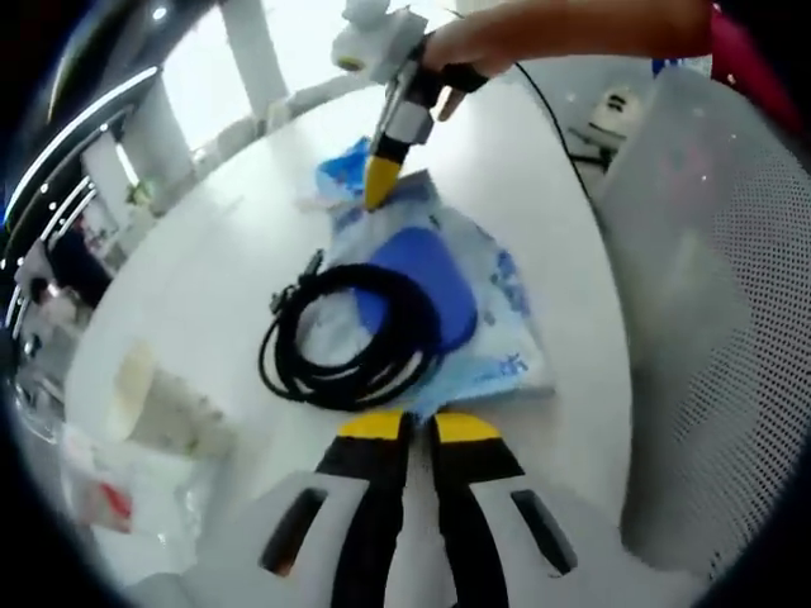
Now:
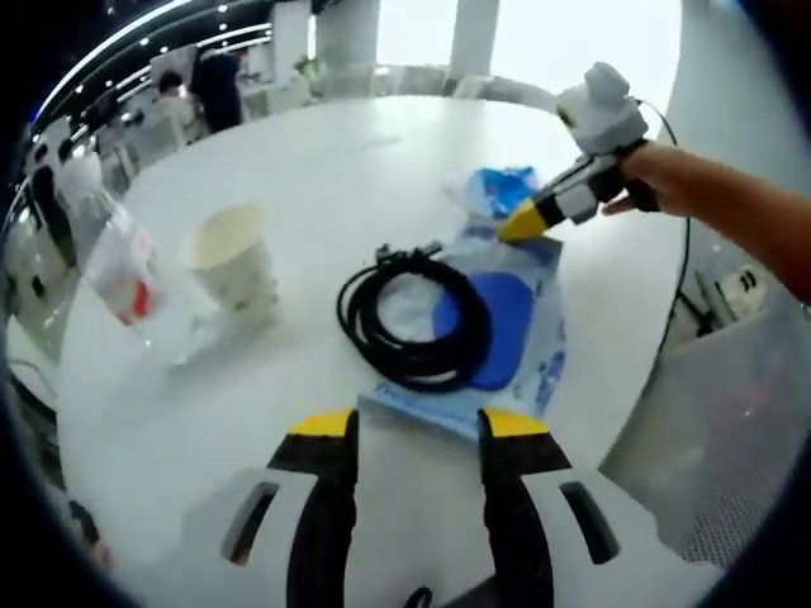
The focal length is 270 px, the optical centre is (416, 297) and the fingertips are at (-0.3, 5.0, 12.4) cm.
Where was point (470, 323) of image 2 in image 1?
[398, 298]
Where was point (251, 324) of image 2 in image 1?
[219, 456]
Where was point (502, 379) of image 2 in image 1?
[468, 321]
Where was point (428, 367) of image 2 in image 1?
[391, 367]
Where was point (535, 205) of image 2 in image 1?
[375, 155]
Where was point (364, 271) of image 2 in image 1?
[269, 332]
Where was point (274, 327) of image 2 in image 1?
[239, 443]
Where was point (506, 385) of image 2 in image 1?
[476, 322]
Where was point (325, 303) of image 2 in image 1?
[256, 387]
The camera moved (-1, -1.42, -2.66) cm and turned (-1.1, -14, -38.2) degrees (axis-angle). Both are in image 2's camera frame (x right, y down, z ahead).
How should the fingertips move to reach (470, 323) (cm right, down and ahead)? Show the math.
In image 1: (398, 298)
Lens distortion: small
Without the rotation = (398, 298) rotated by (1.1, 14, 38.2) degrees = (465, 303)
Shift in y = 303 - 323 = -20 px
Pixels from centre = 303 - 297 = 6 px
Depth = (focal length × move down - pixels from centre × move ahead) / shift = (270 × (-1.42) - 6 × (-2.66)) / (-20) = (-383.4 - (-15.96)) / (-20) = -367.44 / (-20) = 18.4 cm
Right of the camera = (x - centre x) × depth / focal length = (470 - 416) × 18.4 / 270 = 3.7 cm
Down from the camera = (y - centre y) × depth / focal length = (323 - 297) × 18.4 / 270 = 1.8 cm
Offset = (right, down, depth) - fingertips = (3.7, 1.8, 18.4) - (-0.3, 5.0, 12.4) = (4.0, -3.2, 6.0) cm
Is that point where the fingertips would close? no
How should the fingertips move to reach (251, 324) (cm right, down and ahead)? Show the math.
In image 1: (219, 456)
Lens distortion: too large to triangulate
Depth ≈ 18.2 cm
Right of the camera ≈ -12.9 cm
Down from the camera ≈ 2.2 cm
Offset = (right, down, depth) - fingertips = (-12.9, 2.2, 18.2) - (-0.3, 5.0, 12.4) = (-12.6, -2.8, 5.8) cm
Is that point where the fingertips would close? no
